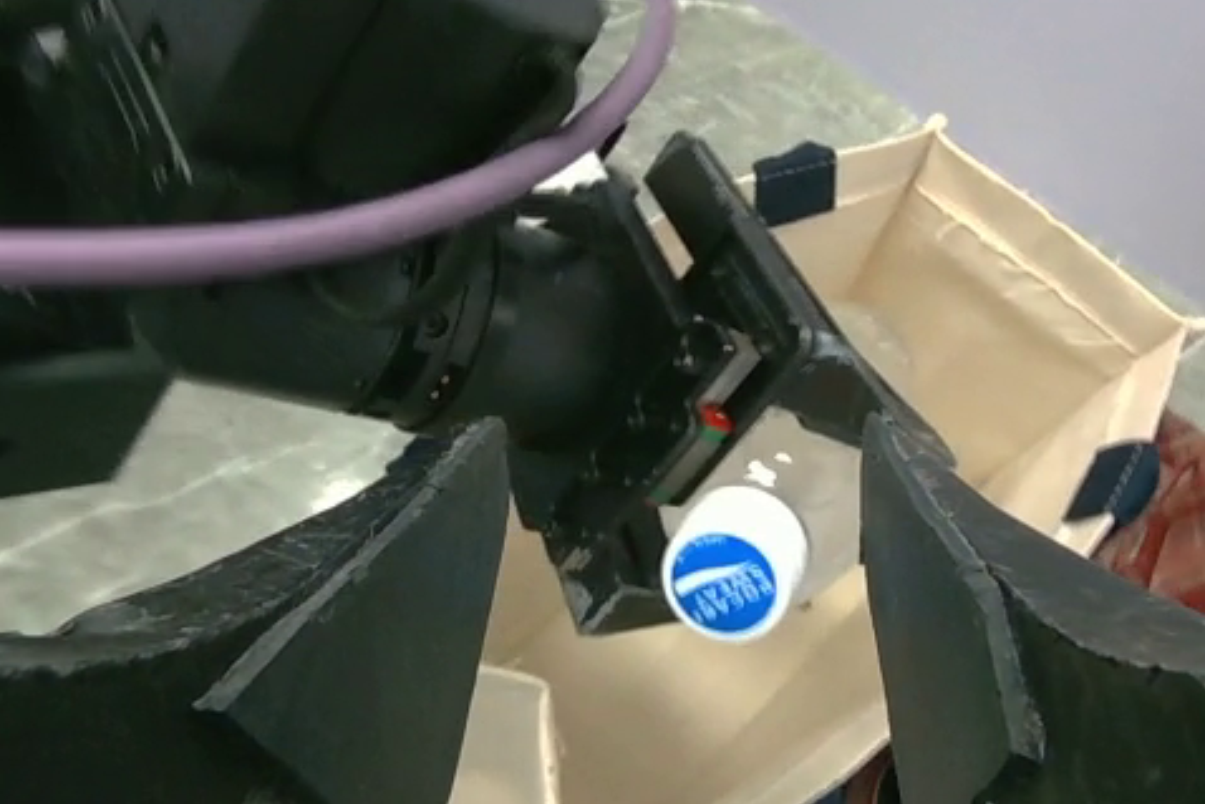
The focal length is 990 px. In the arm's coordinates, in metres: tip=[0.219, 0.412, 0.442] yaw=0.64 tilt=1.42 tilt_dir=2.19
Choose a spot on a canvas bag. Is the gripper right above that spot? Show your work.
Canvas bag: pixel (626, 759)
Spot straight below the gripper: (578, 777)
Offset right in the picture: about 0.025 m
Offset up in the picture: about 0.010 m
Picture right, in the arm's axes = (cos(yaw), sin(yaw)) = (cos(0.64), sin(0.64)) = (0.802, 0.597)
Picture up, in the arm's axes = (-sin(yaw), cos(yaw)) = (-0.597, 0.802)
Move = offset right * picture right + offset up * picture up = 0.025 * (0.802, 0.597) + 0.010 * (-0.597, 0.802) = (0.014, 0.023) m
Goal = tip + move = (0.219, 0.412) + (0.014, 0.023) = (0.233, 0.435) m
Length of the move = sqrt(0.014^2 + 0.023^2) = 0.027 m
Lined up (within 0.02 m)? 0.027 >= 0.02, so no
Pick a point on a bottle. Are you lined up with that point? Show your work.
Bottle: pixel (765, 538)
Spot straight below the gripper: (578, 777)
Offset right in the picture: about 0.028 m
Offset up in the picture: about 0.012 m
Picture right, in the arm's axes = (cos(yaw), sin(yaw)) = (cos(0.64), sin(0.64)) = (0.802, 0.597)
Picture up, in the arm's axes = (-sin(yaw), cos(yaw)) = (-0.597, 0.802)
Move = offset right * picture right + offset up * picture up = 0.028 * (0.802, 0.597) + 0.012 * (-0.597, 0.802) = (0.015, 0.026) m
Goal = tip + move = (0.219, 0.412) + (0.015, 0.026) = (0.234, 0.438) m
Length of the move = sqrt(0.015^2 + 0.026^2) = 0.030 m
Lined up (within 0.02 m)? 0.030 >= 0.02, so no
